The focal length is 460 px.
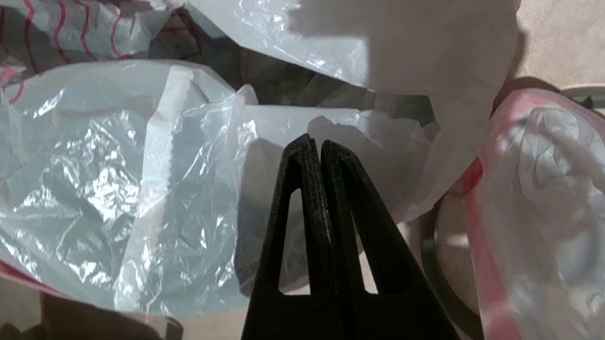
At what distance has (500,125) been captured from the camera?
1.147ft

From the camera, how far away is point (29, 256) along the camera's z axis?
0.534 feet

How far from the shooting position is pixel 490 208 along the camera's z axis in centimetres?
34.1

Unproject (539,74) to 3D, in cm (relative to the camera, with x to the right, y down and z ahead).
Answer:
(18.7, -7.5, 36.4)

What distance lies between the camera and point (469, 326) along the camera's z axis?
44.5cm

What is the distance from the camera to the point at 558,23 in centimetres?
34.9

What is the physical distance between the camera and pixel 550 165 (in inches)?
12.57

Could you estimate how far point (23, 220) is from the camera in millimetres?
164

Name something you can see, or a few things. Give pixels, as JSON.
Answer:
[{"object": "full trash bag", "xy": [573, 234]}]

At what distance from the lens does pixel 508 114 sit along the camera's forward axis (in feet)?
1.131
